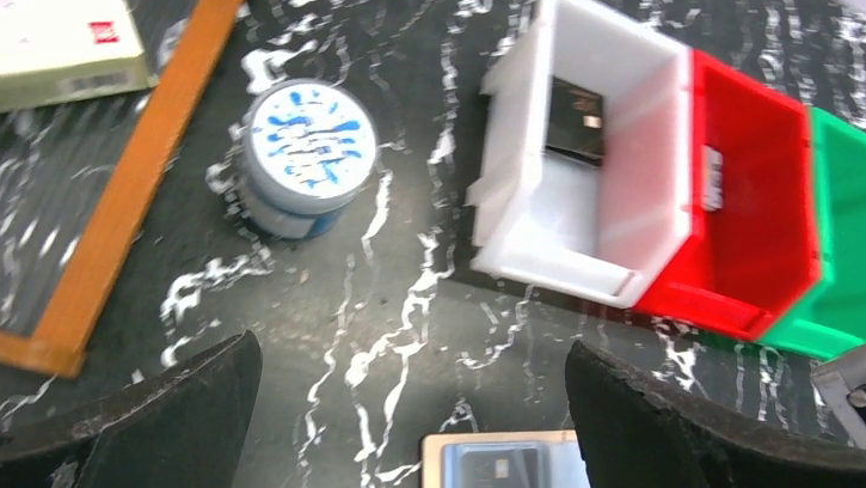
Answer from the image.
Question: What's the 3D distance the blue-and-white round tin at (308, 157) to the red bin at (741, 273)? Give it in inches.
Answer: About 13.8 inches

